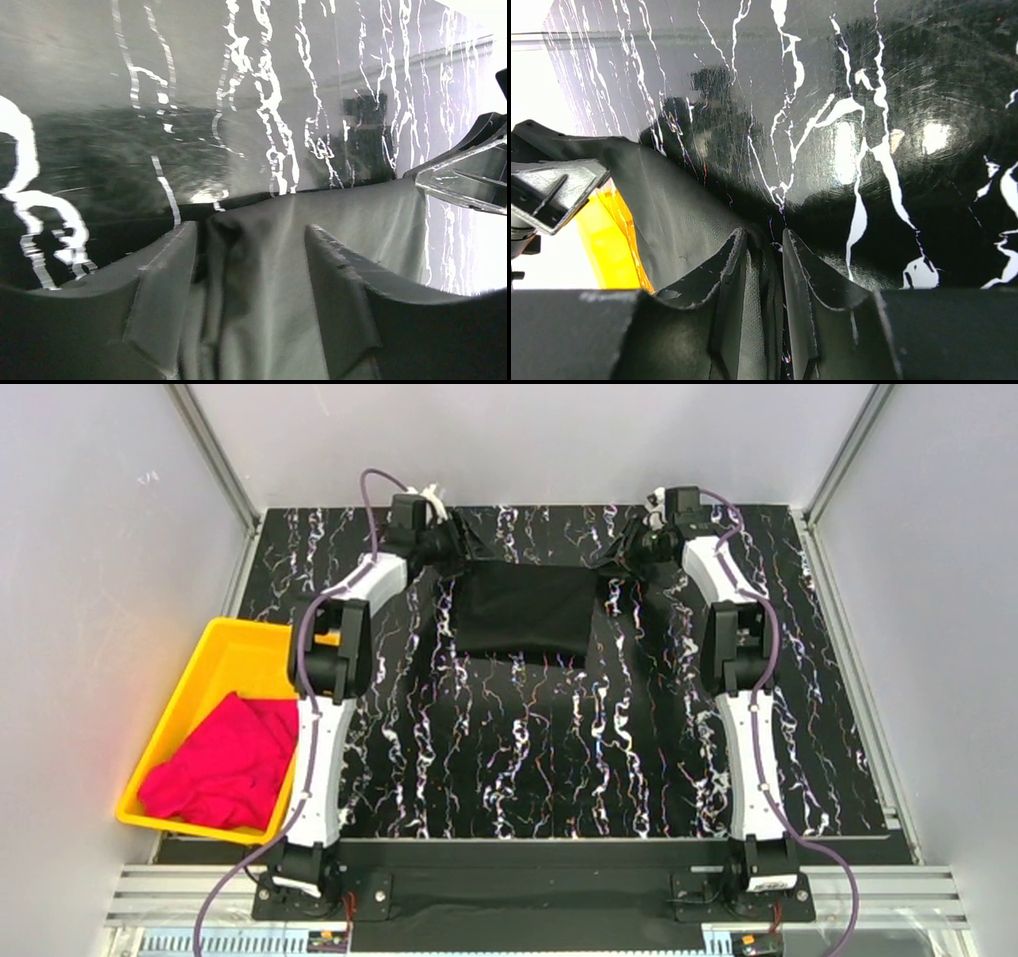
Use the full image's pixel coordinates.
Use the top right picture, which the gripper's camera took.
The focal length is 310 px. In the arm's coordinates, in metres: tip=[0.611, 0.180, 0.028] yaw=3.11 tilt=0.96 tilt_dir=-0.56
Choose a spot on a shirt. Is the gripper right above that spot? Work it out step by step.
Shirt: at (662, 206)
Where the gripper would land: (784, 224)
Error right in the image: about -0.125 m
Error up in the image: about -0.035 m, after correcting for the viewing angle (in raw pixels, the point is above the landing spot)
Image right, in the arm's axes = (cos(yaw), sin(yaw)) = (cos(3.11), sin(3.11)) = (-1.000, 0.032)
Image up, in the arm's axes = (-sin(yaw), cos(yaw)) = (-0.032, -1.000)
Move = error right * image right + error up * image up = -0.125 * (-1.000, 0.032) + (-0.035) * (-0.032, -1.000) = (0.126, 0.031) m
New position = tip + move = (0.611, 0.180) + (0.126, 0.031) = (0.737, 0.211) m
Distance to move = sqrt(0.126^2 + 0.031^2) = 0.130 m
Lined up (within 0.02 m)? 0.130 >= 0.02, so no
